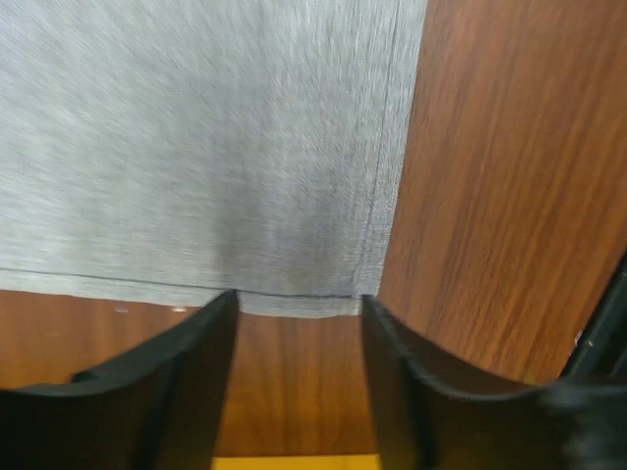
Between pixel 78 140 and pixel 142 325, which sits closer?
pixel 78 140

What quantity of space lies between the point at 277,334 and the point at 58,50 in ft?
0.457

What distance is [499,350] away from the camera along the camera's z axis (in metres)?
0.190

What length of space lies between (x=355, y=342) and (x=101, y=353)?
0.122 m

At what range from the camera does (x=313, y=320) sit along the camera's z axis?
178 mm

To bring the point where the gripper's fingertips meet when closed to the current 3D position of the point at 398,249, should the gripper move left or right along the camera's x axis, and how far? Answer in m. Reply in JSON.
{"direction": "right", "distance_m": 0.042}

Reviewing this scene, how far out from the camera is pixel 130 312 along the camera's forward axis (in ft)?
0.567

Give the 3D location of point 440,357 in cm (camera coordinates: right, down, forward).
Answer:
(2.7, 2.7, 8.5)

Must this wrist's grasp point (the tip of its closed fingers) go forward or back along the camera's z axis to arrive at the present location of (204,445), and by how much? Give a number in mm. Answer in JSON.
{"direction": "back", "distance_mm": 46}

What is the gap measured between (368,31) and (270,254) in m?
0.092

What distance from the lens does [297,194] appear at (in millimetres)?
152

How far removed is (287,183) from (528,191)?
9.8 cm

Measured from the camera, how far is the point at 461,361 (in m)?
0.084

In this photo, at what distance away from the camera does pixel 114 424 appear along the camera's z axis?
0.185 feet

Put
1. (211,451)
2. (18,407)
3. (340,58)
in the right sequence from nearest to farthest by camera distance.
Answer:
(18,407) < (211,451) < (340,58)

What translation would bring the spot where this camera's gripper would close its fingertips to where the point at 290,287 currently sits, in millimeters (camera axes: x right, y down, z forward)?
(-5, -3, 22)

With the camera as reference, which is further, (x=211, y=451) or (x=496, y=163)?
(x=496, y=163)

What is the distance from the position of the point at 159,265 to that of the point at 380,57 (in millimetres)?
121

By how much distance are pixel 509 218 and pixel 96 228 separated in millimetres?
171

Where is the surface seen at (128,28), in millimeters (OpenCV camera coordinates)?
(-63, -69, 125)

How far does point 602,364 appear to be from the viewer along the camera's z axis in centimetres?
19.3

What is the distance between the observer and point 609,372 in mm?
190

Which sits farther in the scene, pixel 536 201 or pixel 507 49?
pixel 536 201

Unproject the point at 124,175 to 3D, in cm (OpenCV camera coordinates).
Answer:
(-7.5, -2.4, 14.6)

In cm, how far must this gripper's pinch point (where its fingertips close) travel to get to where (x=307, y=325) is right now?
3.5

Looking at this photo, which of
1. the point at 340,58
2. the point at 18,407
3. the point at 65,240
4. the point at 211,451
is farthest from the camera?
the point at 65,240

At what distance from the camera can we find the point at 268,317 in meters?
0.176
